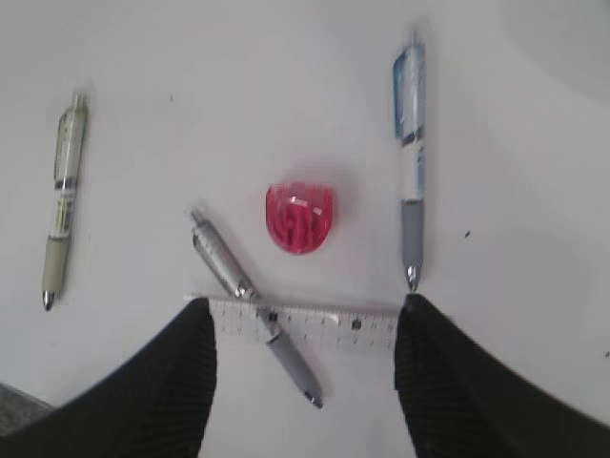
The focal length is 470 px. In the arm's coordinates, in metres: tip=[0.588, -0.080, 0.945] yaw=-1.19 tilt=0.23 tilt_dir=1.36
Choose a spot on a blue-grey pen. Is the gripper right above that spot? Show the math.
Blue-grey pen: at (410, 176)
Going straight down, the gripper lands at: (349, 177)
Gap right in the picture ≈ 0.034 m
Gap up in the picture ≈ 0.004 m
Picture right, in the arm's axes = (cos(yaw), sin(yaw)) = (cos(-1.19), sin(-1.19)) = (0.372, -0.928)
Picture up, in the arm's axes = (-sin(yaw), cos(yaw)) = (0.928, 0.372)
Move = gap right * picture right + gap up * picture up = 0.034 * (0.372, -0.928) + 0.004 * (0.928, 0.372) = (0.016, -0.030) m
New position = tip + move = (0.588, -0.080) + (0.016, -0.030) = (0.604, -0.110) m
Length of the move = sqrt(0.016^2 + (-0.030)^2) = 0.034 m
Lined up (within 0.02 m)? 0.034 >= 0.02, so no
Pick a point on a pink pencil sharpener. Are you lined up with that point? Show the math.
Pink pencil sharpener: at (300, 218)
Going straight down, the gripper lands at: (349, 177)
Gap right in the picture ≈ -0.025 m
Gap up in the picture ≈ -0.020 m
Picture right, in the arm's axes = (cos(yaw), sin(yaw)) = (cos(-1.19), sin(-1.19)) = (0.372, -0.928)
Picture up, in the arm's axes = (-sin(yaw), cos(yaw)) = (0.928, 0.372)
Move = gap right * picture right + gap up * picture up = -0.025 * (0.372, -0.928) + (-0.020) * (0.928, 0.372) = (-0.028, 0.016) m
New position = tip + move = (0.588, -0.080) + (-0.028, 0.016) = (0.560, -0.064) m
Length of the move = sqrt((-0.028)^2 + 0.016^2) = 0.032 m
Lined up (within 0.02 m)? 0.032 >= 0.02, so no
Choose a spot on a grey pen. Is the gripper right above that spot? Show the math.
Grey pen: at (250, 301)
Going straight down, the gripper lands at: (349, 177)
Gap right in the picture ≈ -0.056 m
Gap up in the picture ≈ -0.076 m
Picture right, in the arm's axes = (cos(yaw), sin(yaw)) = (cos(-1.19), sin(-1.19)) = (0.372, -0.928)
Picture up, in the arm's axes = (-sin(yaw), cos(yaw)) = (0.928, 0.372)
Move = gap right * picture right + gap up * picture up = -0.056 * (0.372, -0.928) + (-0.076) * (0.928, 0.372) = (-0.091, 0.024) m
New position = tip + move = (0.588, -0.080) + (-0.091, 0.024) = (0.497, -0.056) m
Length of the move = sqrt((-0.091)^2 + 0.024^2) = 0.094 m
Lined up (within 0.02 m)? 0.094 >= 0.02, so no
